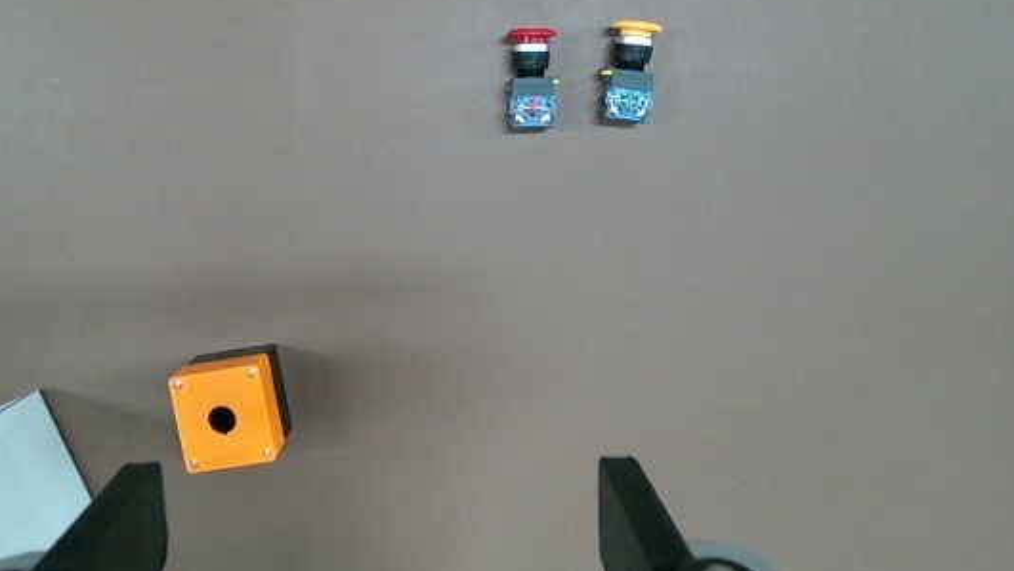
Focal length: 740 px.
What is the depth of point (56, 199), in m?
0.62
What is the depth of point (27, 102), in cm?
61.3
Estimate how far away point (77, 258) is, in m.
0.62
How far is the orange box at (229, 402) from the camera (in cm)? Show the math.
True size ≈ 8.7 cm
Edge pixels: (220, 353), (241, 464)
Apparent size = √((241 - 220)² + (464 - 353)²) = 113 px
Distance from the camera = focal length × true size / apparent size = 740 × 8.7 / 113 = 57.0 cm
